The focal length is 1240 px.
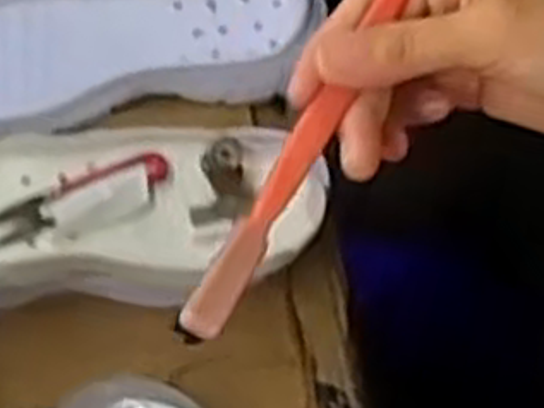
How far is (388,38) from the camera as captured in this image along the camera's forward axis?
0.41 m

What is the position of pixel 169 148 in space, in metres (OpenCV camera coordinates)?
(-0.057, -0.031, 0.689)

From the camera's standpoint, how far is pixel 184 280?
0.65 metres

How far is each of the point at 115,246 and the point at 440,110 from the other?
0.26 m

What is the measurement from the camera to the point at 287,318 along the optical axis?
702 millimetres

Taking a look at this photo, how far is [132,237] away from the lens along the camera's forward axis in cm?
65.8

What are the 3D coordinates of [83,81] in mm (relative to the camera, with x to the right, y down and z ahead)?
(-110, -72, 729)

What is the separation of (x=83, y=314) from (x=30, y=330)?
0.104ft

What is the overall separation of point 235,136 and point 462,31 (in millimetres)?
298

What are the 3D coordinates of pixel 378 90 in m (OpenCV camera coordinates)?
(0.035, -0.038, 0.411)

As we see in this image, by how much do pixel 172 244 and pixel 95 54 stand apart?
0.14 metres

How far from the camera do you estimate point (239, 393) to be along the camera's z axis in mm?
682

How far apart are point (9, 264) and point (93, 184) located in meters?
0.06

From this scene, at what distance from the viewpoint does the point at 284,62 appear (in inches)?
28.33

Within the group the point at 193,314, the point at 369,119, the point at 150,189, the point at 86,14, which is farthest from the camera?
the point at 86,14

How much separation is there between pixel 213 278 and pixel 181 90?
376 millimetres

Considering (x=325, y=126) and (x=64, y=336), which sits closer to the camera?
(x=325, y=126)

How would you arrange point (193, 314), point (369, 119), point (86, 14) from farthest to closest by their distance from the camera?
point (86, 14) → point (369, 119) → point (193, 314)

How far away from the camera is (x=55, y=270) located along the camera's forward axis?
64.6 centimetres

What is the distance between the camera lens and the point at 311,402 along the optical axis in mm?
687

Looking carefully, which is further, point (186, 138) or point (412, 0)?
point (186, 138)

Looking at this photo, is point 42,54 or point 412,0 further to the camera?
point 42,54

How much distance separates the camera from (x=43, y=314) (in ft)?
2.30
